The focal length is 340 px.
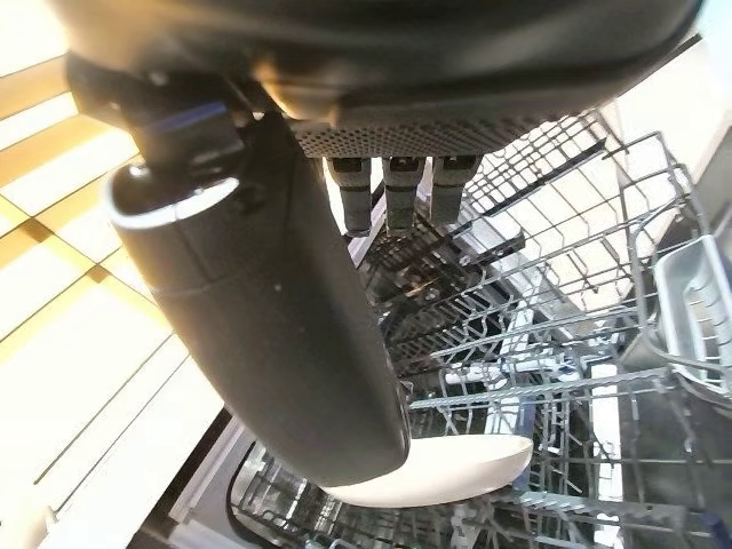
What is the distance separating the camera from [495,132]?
0.068 metres

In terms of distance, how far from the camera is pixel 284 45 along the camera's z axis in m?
0.044

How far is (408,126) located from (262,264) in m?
0.043

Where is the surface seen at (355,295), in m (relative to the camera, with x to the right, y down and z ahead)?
(-0.002, 0.002, 0.073)

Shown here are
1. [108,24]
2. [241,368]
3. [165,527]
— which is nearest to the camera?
[108,24]

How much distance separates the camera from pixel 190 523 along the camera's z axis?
0.837 ft

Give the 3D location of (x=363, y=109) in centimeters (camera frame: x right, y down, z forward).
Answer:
(0.0, -2.8, 5.5)

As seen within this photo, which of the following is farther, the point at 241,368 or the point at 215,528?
the point at 215,528

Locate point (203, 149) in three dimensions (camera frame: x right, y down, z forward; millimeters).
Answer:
(-22, -19, 48)

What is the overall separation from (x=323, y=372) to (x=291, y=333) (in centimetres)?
1.2

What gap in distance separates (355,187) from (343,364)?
88mm

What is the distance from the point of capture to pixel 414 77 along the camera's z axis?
4.9cm

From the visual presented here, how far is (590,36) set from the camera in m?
0.045

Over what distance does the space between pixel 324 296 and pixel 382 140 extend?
0.042 m

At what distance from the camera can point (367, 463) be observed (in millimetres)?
90

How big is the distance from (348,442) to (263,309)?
0.043 metres

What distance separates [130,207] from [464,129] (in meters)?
0.061

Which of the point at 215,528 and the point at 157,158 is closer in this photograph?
the point at 157,158

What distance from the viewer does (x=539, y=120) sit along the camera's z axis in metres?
0.063

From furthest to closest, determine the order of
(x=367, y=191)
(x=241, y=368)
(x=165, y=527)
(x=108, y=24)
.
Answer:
(x=165, y=527), (x=367, y=191), (x=241, y=368), (x=108, y=24)

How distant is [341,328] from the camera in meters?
0.067

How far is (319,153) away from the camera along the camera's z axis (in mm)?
88
